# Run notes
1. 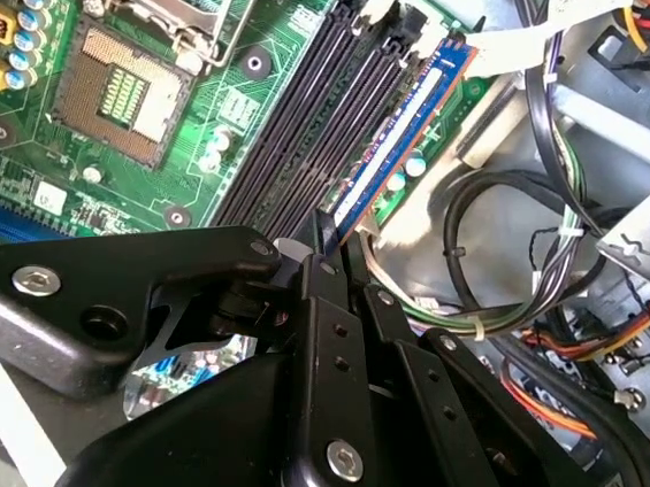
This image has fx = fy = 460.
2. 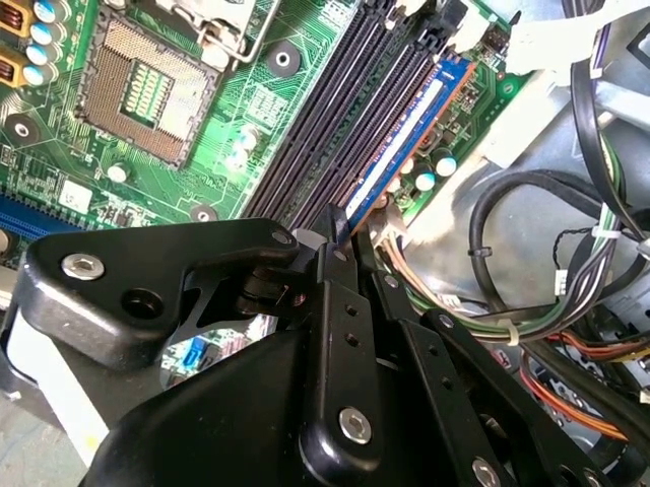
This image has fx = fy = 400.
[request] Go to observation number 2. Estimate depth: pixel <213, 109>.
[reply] 15.2 cm
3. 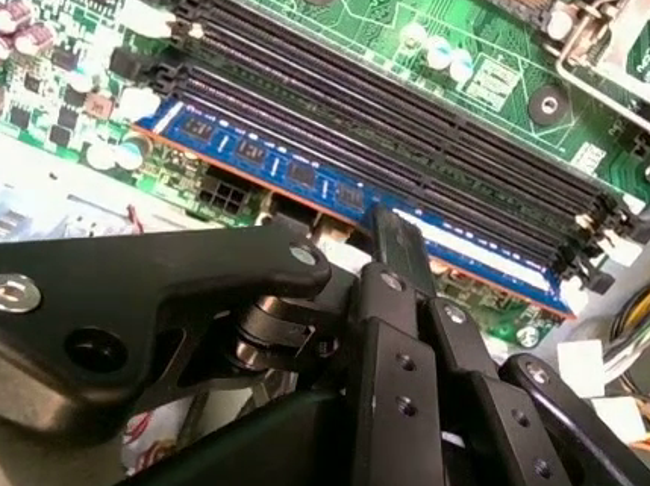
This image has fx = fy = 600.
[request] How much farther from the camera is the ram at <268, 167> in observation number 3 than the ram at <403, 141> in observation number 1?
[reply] 2.9 cm
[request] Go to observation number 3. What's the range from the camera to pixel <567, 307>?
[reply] 18.7 cm
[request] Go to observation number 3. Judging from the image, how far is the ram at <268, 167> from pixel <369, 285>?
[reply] 6.5 cm
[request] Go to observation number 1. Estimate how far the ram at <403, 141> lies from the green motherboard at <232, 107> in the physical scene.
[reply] 7.2 cm
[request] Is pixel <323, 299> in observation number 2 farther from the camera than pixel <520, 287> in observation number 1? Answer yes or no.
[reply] no
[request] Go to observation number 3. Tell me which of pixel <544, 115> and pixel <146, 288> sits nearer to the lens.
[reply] pixel <146, 288>
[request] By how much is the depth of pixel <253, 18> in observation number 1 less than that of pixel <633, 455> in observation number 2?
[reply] 2.5 cm
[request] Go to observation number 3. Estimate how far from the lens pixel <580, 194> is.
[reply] 18.2 cm
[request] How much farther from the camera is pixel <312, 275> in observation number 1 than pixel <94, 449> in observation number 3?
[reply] 4.7 cm
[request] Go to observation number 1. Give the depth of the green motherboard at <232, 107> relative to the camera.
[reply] 17.5 cm
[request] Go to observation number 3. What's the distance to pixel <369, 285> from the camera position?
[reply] 11.8 cm
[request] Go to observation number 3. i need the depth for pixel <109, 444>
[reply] 7.1 cm
